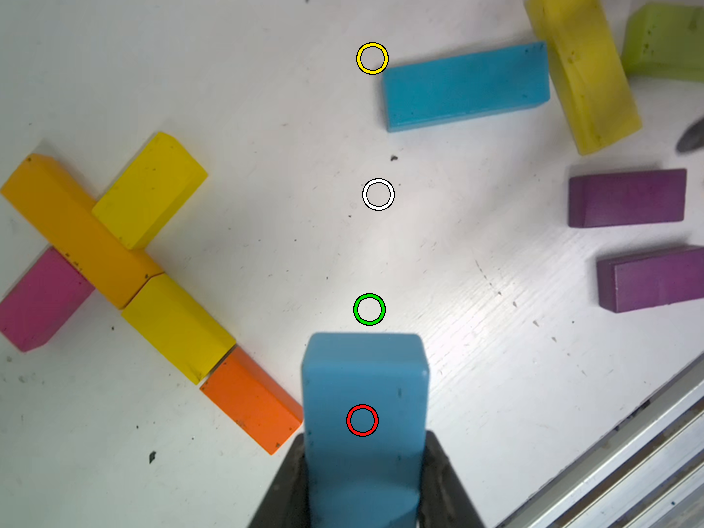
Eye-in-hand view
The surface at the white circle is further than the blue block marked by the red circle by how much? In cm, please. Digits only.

12.3

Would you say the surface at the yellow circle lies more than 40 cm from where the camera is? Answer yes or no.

No.

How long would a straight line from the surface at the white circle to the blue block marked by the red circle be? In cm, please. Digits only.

14.4

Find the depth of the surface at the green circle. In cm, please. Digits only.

20.9

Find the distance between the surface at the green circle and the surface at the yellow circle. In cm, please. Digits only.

14.0

